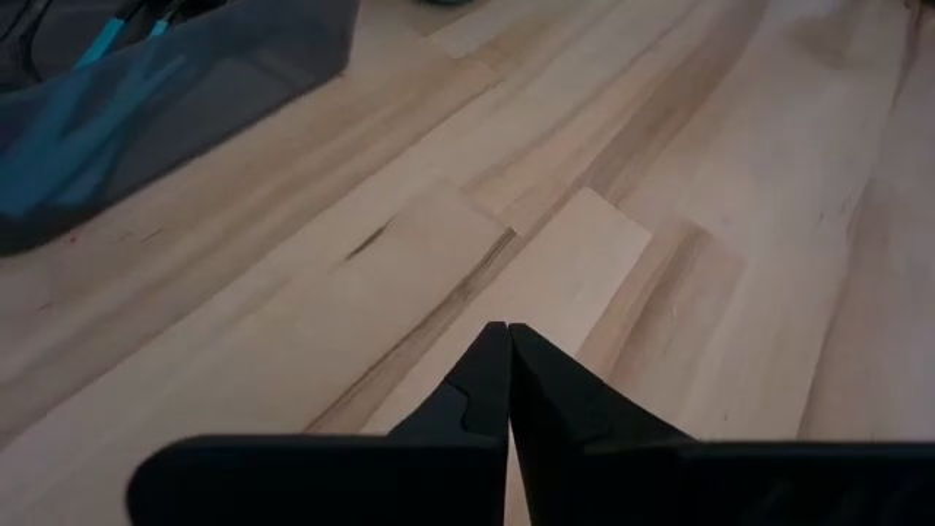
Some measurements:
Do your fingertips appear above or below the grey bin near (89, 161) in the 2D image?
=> Below
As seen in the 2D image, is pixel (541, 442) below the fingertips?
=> Yes
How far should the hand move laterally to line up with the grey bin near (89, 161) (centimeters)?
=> Left by 14.2 cm
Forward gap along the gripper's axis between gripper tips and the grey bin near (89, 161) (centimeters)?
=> 6.8 cm
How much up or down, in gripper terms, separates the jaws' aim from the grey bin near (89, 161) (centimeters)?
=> Up by 3.5 cm
